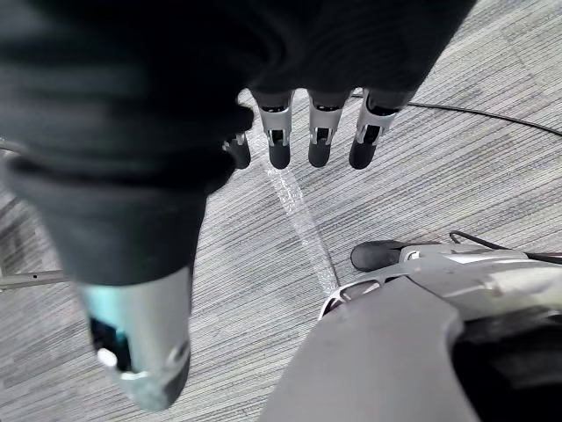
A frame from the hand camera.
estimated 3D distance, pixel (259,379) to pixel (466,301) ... 65 cm.
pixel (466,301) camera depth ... 10 cm.
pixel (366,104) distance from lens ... 13 cm.
